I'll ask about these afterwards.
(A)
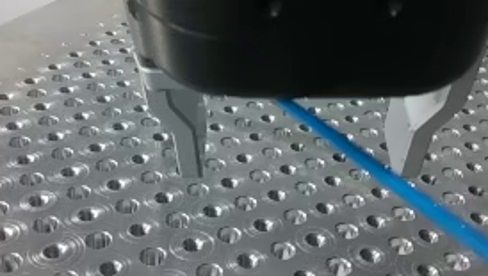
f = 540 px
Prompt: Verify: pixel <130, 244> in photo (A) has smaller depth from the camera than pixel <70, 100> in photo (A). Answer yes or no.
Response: Yes.

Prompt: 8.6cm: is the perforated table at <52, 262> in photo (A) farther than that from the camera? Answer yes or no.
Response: Yes.

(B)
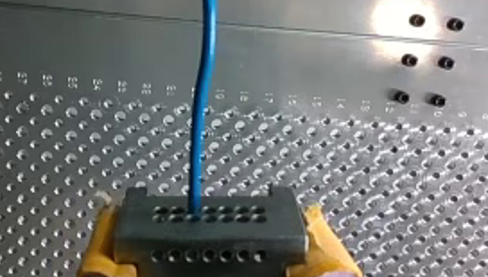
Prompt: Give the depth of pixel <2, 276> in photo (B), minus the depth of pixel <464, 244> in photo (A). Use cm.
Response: 27.0cm.

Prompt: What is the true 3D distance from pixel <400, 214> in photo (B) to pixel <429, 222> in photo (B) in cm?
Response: About 2.6cm.

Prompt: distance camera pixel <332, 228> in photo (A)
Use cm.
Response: About 20.3cm.

